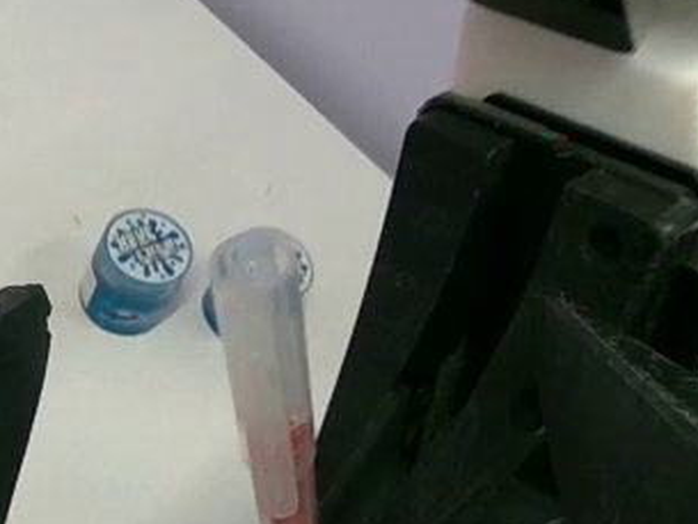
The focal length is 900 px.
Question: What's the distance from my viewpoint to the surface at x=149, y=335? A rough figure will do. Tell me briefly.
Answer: I'd say 26 in.

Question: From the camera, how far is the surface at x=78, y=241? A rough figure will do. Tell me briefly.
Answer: 27 in, roughly.

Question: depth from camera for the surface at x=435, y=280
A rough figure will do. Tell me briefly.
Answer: That's 7 in.

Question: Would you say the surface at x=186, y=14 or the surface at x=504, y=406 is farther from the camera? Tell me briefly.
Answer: The surface at x=186, y=14 lies farther out.

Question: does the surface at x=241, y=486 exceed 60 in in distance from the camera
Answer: no

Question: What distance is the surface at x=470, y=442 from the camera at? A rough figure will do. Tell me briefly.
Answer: I'd say 7 in.

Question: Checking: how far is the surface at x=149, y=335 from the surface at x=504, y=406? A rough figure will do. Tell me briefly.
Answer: 20 in or so.

